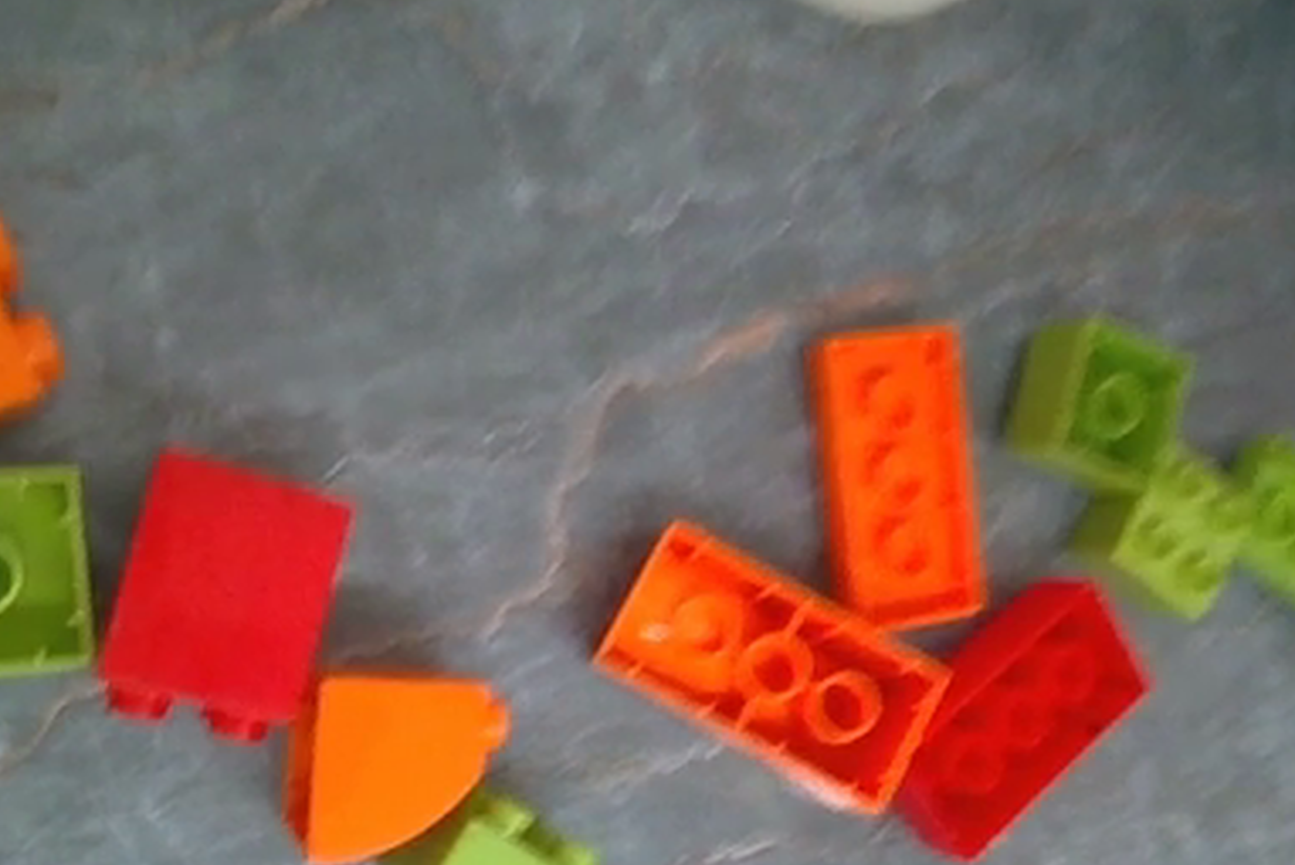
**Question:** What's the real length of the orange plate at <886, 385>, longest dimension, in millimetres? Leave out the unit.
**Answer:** 65

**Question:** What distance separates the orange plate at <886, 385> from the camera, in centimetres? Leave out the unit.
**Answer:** 28.7

